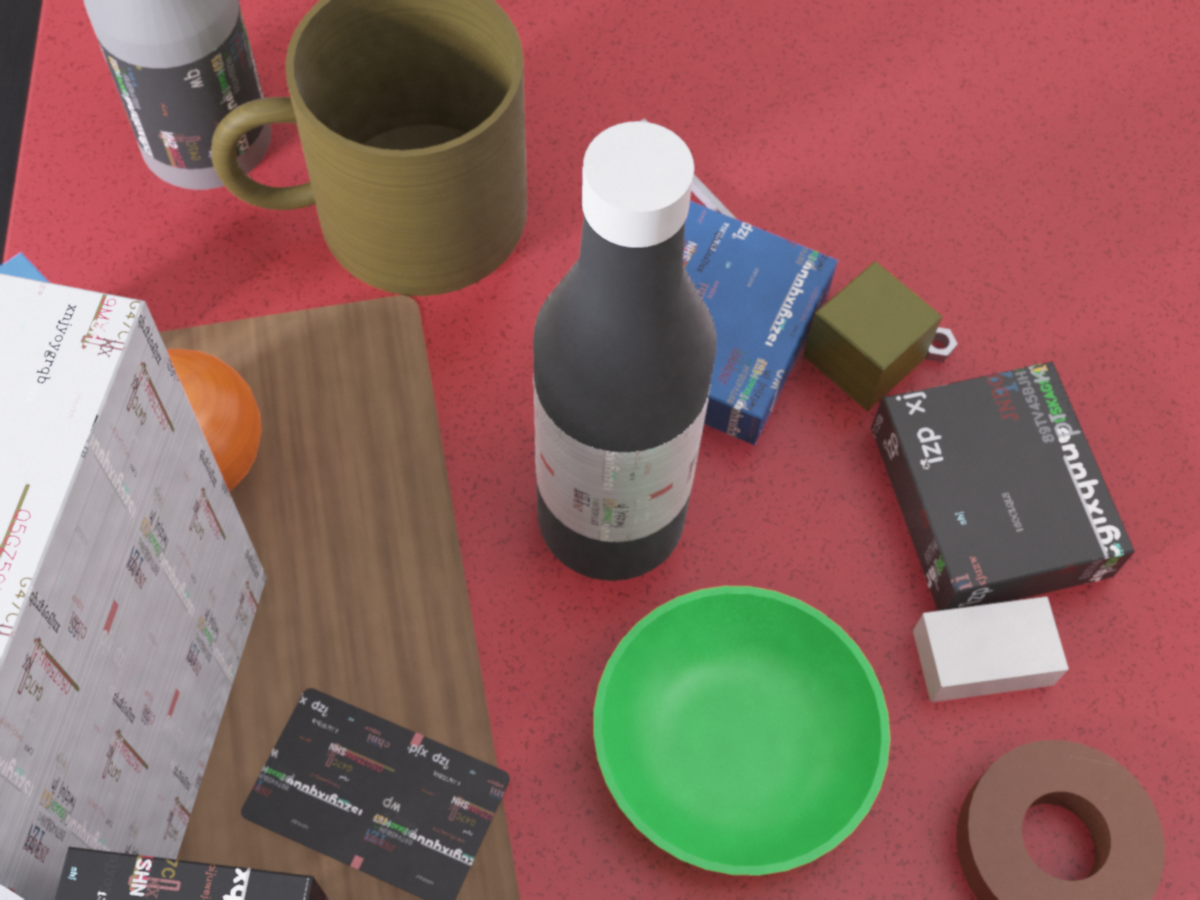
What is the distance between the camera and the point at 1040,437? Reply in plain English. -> The point at 1040,437 sits about 62.5 centimetres away.
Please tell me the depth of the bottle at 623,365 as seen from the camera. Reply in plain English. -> Its depth is about 48.4 centimetres.
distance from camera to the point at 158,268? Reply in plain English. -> About 68.2 centimetres.
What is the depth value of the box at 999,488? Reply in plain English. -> 61.4 centimetres or so.
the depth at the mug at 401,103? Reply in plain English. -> It's 70.0 centimetres away.
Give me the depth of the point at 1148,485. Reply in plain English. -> About 64.8 centimetres.
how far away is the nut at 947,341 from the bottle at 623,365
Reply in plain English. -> Just about 23.6 centimetres.
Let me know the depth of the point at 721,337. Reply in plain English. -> The depth is 64.5 centimetres.
